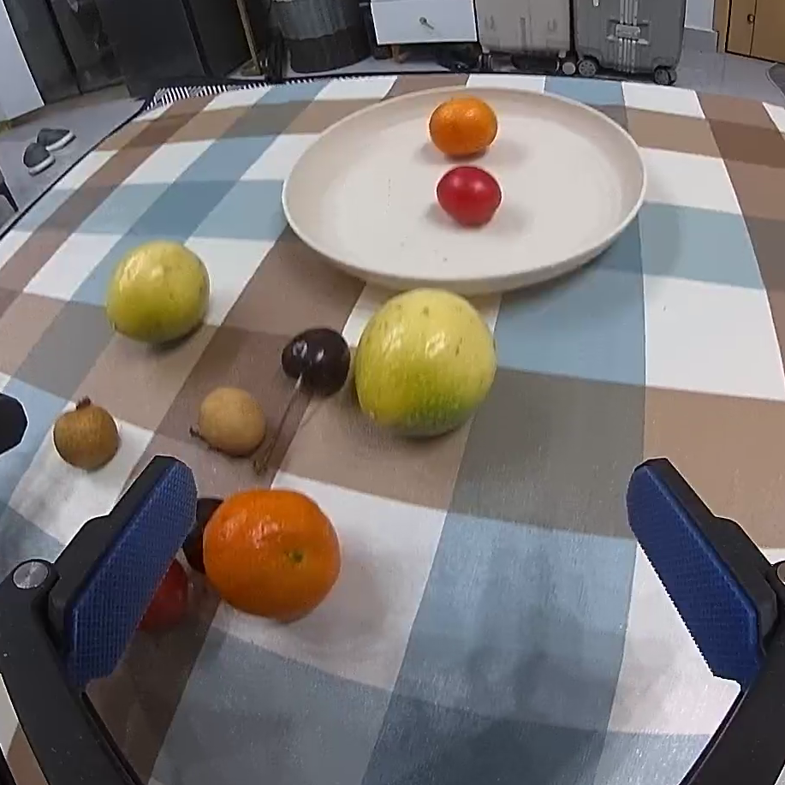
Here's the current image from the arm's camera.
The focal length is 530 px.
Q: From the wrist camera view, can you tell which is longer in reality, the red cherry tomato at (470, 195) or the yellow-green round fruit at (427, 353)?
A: yellow-green round fruit
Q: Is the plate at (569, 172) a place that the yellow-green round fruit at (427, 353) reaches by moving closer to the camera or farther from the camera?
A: farther
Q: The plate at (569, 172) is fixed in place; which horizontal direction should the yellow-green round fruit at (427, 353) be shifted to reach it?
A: right
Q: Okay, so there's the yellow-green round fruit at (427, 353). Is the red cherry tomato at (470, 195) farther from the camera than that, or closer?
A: farther
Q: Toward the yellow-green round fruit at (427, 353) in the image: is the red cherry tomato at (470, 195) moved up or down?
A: down
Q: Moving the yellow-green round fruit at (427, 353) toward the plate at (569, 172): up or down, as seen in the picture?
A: up
